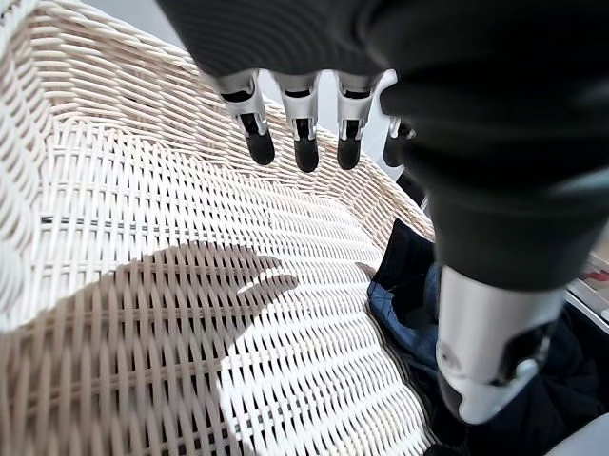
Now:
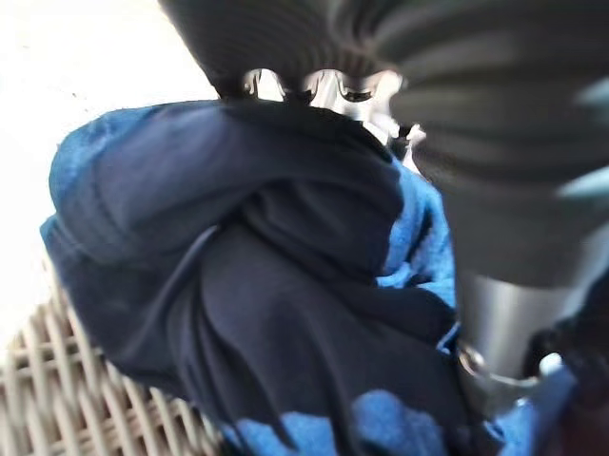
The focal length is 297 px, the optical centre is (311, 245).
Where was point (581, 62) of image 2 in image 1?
on the gripper
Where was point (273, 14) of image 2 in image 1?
on the gripper
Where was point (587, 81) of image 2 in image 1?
on the gripper
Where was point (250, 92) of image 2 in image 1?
on the gripper
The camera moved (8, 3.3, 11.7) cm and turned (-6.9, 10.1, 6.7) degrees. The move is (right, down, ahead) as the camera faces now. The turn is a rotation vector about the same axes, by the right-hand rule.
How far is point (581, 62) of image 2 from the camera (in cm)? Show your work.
Match in image 1: it moves with the camera, so can't triangulate
Estimated depth ≈ 3.9 cm
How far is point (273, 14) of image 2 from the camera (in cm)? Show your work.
Match in image 1: it moves with the camera, so can't triangulate
Estimated depth ≈ 6.0 cm
